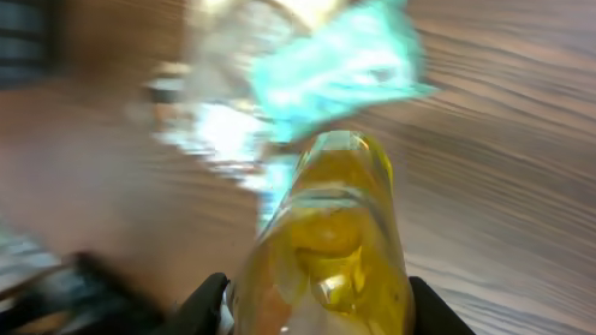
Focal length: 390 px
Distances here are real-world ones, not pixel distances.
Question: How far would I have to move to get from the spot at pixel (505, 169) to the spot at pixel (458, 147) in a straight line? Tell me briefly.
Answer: It's about 33mm.

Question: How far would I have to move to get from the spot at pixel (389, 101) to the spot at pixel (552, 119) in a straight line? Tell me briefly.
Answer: It's about 106mm.

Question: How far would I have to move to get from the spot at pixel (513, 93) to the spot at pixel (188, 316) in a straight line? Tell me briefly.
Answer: It's about 238mm.

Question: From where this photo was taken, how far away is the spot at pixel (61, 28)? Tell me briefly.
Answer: 481mm.

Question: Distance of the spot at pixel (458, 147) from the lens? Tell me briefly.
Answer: Estimated at 261mm.

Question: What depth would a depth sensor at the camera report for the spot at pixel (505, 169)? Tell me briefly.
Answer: 247mm or so.

